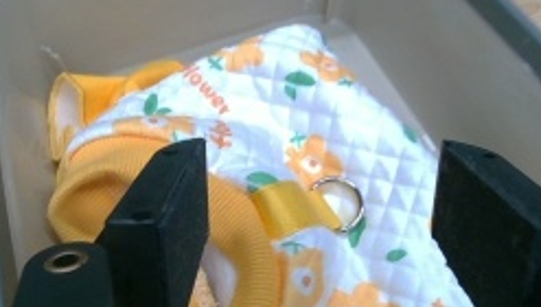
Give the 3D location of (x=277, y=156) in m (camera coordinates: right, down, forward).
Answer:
(0.003, 0.001, 0.195)

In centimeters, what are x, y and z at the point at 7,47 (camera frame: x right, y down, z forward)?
(-10.7, -4.3, 19.3)

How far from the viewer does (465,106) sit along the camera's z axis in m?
0.212

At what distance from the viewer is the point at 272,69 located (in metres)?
0.217

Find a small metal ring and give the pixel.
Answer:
(340, 205)

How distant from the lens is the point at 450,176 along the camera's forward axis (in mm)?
95

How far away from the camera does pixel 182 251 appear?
83 millimetres

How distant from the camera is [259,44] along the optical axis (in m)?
0.221

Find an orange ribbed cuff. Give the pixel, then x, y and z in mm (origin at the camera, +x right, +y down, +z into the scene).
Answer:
[235, 248], at (-12, 32, 161)

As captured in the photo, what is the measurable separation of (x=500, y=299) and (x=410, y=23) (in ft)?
0.586

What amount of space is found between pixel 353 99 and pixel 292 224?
7.2 centimetres

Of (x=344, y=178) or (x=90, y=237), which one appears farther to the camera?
(x=344, y=178)

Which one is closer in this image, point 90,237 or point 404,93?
point 90,237

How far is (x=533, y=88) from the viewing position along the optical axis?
0.567ft

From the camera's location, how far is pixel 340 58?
0.898 ft

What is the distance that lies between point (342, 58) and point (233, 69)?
0.269ft

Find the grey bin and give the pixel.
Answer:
(522, 51)

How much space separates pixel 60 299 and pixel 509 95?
17.8 centimetres

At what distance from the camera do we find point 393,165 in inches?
7.90

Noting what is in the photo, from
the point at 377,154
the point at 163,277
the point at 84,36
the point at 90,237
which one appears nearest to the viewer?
the point at 163,277
